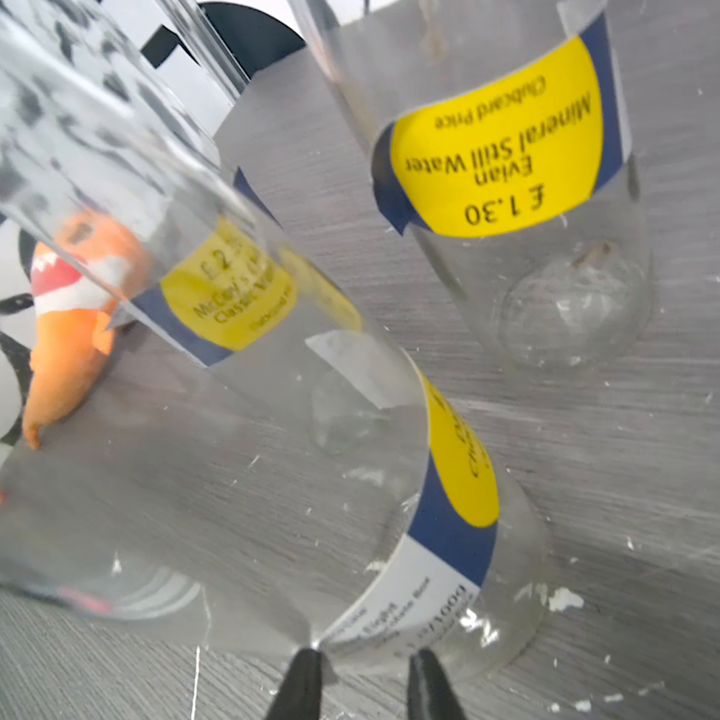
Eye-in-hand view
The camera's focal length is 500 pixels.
The horizontal offset in the image from the tool tip to the label seen at (490, 161) is 2.7 centimeters right.
The camera sees the label seen at (490, 161) at a depth of 11.8 centimeters.
The approach-axis offset between the TCP and the tall corked bottle seen at (460, 38) is 5.9 centimeters.
Before approaching the tall corked bottle seen at (460, 38), the arm must first move 1.7 centimeters right and 10.2 centimeters up.
